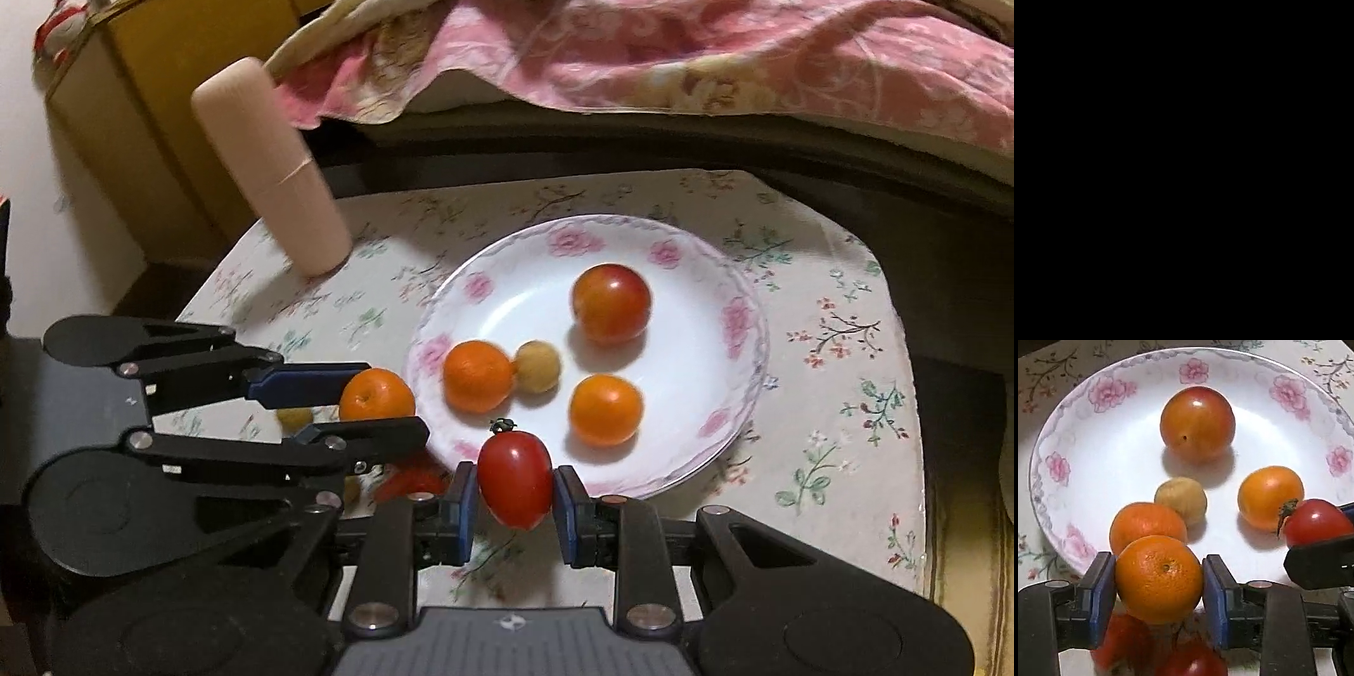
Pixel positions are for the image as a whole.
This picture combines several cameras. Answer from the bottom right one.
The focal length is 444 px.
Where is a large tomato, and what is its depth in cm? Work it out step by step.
Position in the image: (1197, 424)
Edges: (1175, 457), (1220, 393)
Apparent span = sqrt((1220 - 1175)^2 + (457 - 393)^2) = 78 px
Actual span ≈ 4.3 cm
Distance = focal length * actual span / apparent span = 444 * 4.3 / 78 = 24.5 cm
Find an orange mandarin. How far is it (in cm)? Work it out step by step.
Position in the image: (1158, 579)
Edges: (1159, 535), (1159, 626)
Apparent span = 626 - 535 = 91 px
Actual span ≈ 3.1 cm
Distance = focal length * actual span / apparent span = 444 * 3.1 / 91 = 15.1 cm
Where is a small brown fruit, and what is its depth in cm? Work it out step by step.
Position in the image: (1180, 499)
Edges: (1164, 483), (1205, 513)
Apparent span = sqrt((1205 - 1164)^2 + (513 - 483)^2) = 51 px
Actual span ≈ 2.6 cm
Distance = focal length * actual span / apparent span = 444 * 2.6 / 51 = 22.6 cm
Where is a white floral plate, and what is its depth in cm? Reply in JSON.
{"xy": [1070, 424], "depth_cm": 25.3}
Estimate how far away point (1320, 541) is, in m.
0.145
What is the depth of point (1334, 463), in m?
0.236
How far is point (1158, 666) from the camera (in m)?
0.177
